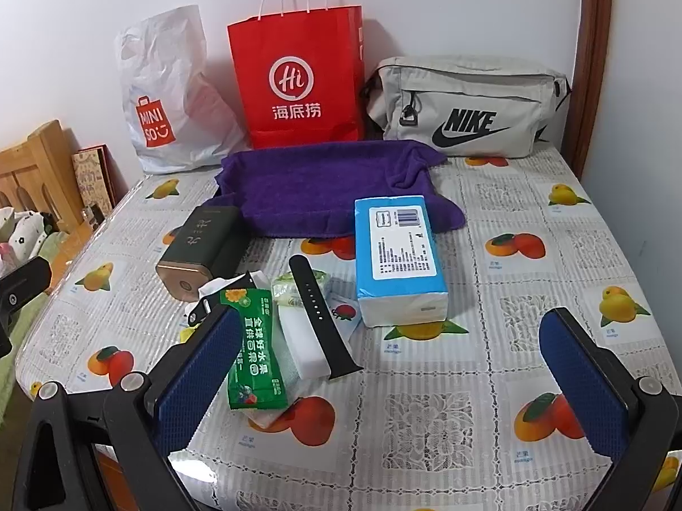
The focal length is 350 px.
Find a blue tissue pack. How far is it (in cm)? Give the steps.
Position in the image: (401, 286)
Edges: (355, 263), (438, 258)
Size in the image = √((438 − 355)² + (263 − 258)²) = 83 px
True size ≈ 8.6 cm
Depth = focal length × true size / size in the image = 350 × 8.6 / 83 = 36.3 cm
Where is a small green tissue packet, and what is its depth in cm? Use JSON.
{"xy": [253, 378], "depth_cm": 27.6}
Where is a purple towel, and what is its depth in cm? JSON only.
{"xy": [288, 192], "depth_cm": 55.8}
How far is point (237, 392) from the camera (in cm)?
26.2
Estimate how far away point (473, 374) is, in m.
0.308
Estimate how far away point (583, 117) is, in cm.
70.8
